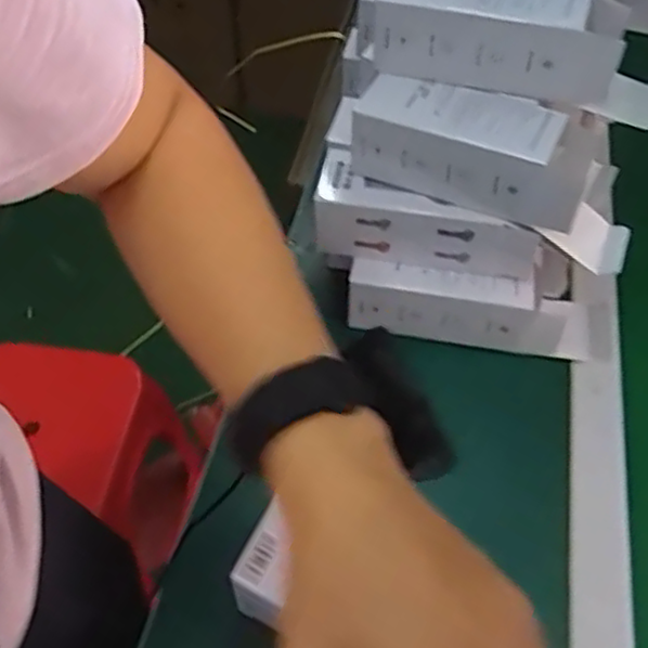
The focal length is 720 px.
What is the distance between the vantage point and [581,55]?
1.807 feet

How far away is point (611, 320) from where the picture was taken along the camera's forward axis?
0.721 meters

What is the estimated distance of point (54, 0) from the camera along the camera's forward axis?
0.798 feet

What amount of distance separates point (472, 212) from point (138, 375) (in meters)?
0.635

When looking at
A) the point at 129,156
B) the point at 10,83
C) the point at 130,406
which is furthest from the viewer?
the point at 130,406

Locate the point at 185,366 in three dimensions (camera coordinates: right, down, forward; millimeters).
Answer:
(-275, 83, 1431)

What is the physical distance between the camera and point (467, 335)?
693 mm

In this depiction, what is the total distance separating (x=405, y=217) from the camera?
63.1cm

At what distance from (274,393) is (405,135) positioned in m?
0.346

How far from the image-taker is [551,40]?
0.537m

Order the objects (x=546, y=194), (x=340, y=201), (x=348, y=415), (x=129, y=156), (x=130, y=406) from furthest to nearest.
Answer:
1. (x=130, y=406)
2. (x=340, y=201)
3. (x=546, y=194)
4. (x=129, y=156)
5. (x=348, y=415)

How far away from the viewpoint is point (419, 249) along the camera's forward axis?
25.72 inches

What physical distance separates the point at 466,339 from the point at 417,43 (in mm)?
276

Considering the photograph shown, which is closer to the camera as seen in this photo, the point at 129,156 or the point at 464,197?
the point at 129,156

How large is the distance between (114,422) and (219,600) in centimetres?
53.1

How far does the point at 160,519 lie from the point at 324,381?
3.477 ft

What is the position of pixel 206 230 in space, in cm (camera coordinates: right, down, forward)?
(-6.0, -4.8, 36.0)

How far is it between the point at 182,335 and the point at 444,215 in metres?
0.332

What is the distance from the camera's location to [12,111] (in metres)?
0.250

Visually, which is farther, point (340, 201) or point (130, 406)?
point (130, 406)

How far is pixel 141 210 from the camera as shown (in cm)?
37.1

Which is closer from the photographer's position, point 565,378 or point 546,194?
point 546,194

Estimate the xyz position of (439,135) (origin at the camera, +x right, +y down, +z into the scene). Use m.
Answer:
(0.092, -0.150, 0.570)
